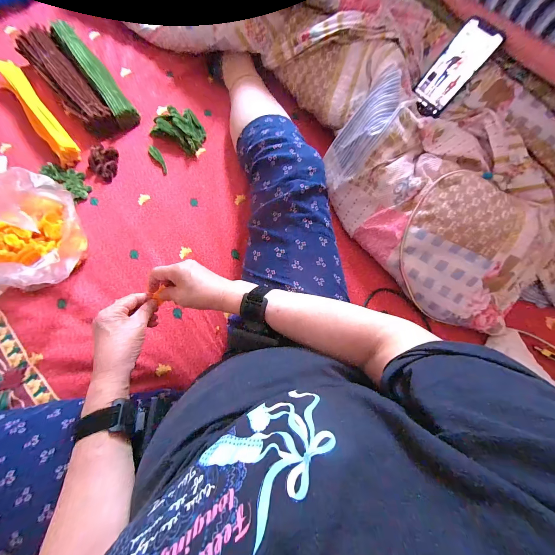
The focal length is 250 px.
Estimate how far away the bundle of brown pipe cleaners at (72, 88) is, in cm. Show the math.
Edges: (23, 30), (111, 136)
True size parallel to the image plane ≈ 31.3 cm
Size in the image = √((111 - 23)² + (136 - 30)²) = 138 px
Distance from the camera = focal length · true size / size in the image = 250 · 31.3 / 138 = 56.7 cm
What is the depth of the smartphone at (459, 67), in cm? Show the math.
Edges: (493, 26), (419, 112)
True size parallel to the image plane ≈ 21.0 cm
Size in the image = √((493 - 419)² + (112 - 26)²) = 113 px
Distance from the camera = focal length · true size / size in the image = 250 · 21.0 / 113 = 46.5 cm
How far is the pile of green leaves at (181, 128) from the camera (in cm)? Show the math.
Edges: (156, 112), (206, 139)
True size parallel to the image plane ≈ 12.6 cm
Size in the image = √((206 - 156)² + (139 - 112)²) = 57 px
Distance from the camera = focal length · true size / size in the image = 250 · 12.6 / 57 = 55.3 cm
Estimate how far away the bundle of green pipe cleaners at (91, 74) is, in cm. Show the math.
Edges: (56, 20), (134, 126)
True size parallel to the image plane ≈ 30.3 cm
Size in the image = √((134 - 56)² + (126 - 20)²) = 132 px
Distance from the camera = focal length · true size / size in the image = 250 · 30.3 / 132 = 57.4 cm
